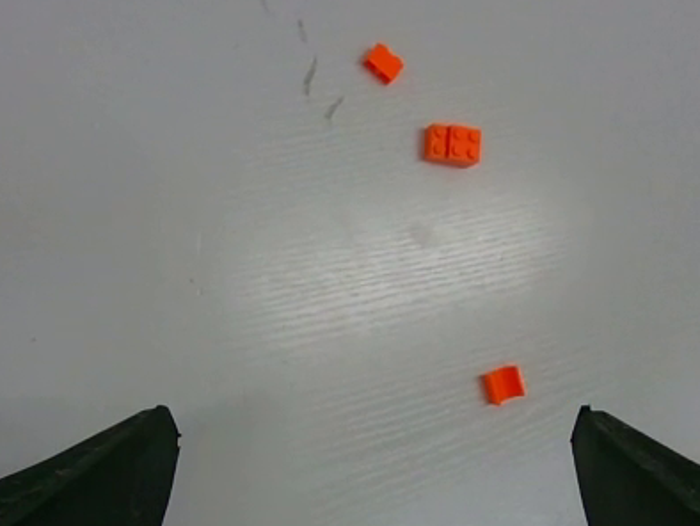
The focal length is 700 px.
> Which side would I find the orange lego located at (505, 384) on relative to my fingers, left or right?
Right
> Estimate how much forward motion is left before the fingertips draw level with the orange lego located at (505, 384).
0.123 meters
